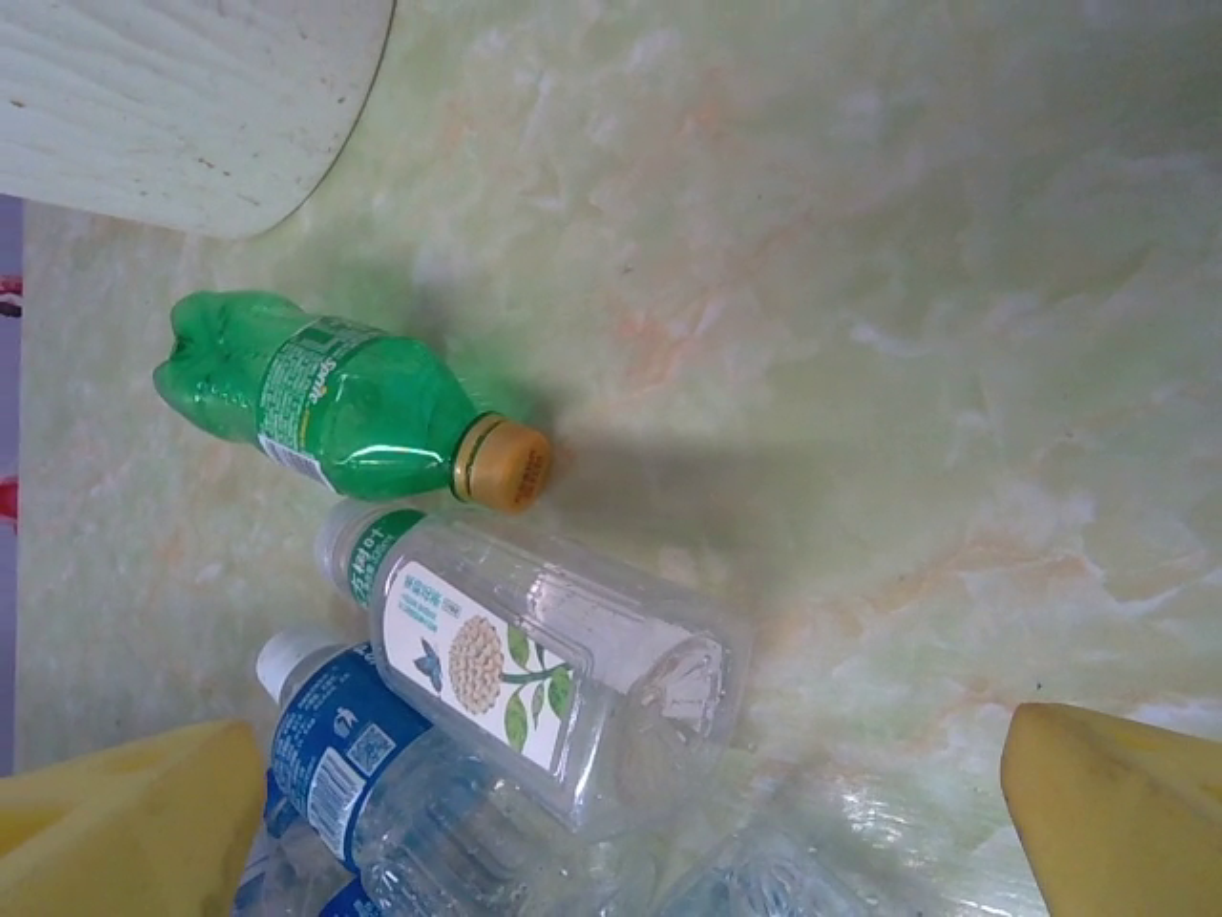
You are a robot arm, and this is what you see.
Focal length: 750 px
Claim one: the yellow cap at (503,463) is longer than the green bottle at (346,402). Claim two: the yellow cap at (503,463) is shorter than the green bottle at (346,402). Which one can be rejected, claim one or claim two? Claim one
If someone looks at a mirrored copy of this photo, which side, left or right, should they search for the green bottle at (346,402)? Right
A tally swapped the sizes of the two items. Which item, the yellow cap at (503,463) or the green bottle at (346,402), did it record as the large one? The yellow cap
